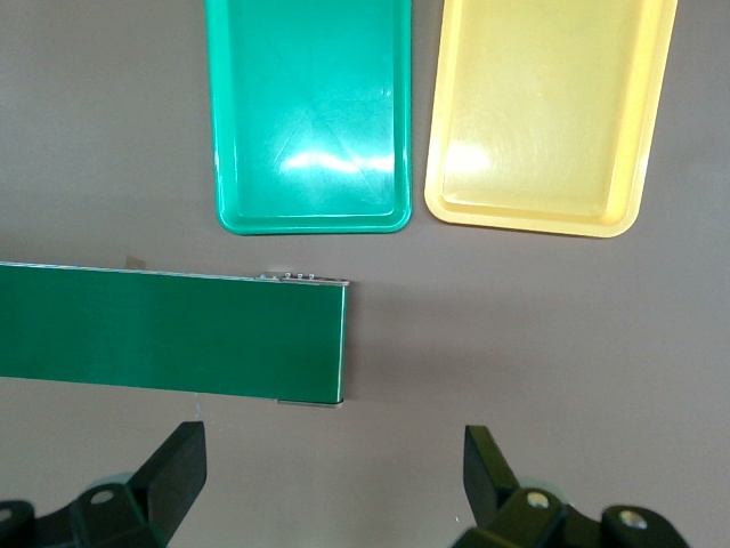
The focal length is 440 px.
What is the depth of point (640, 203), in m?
0.563
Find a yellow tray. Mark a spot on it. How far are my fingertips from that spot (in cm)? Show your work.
Where the fingertips would meet: pixel (338, 436), depth ≈ 16.4 cm
Yellow tray: pixel (549, 85), depth ≈ 55.0 cm
Forward = object depth − fingertip depth = 55.0 − 16.4 = 38.6 cm
Right of the fingertips ≈ 23.8 cm
Down from the fingertips ≈ -29.9 cm
Total distance = √(forward² + right² + down²) = √(38.6² + 23.8² + (-29.9)²) = 54.3 cm
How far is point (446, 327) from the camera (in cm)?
60.2
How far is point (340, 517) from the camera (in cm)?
65.1
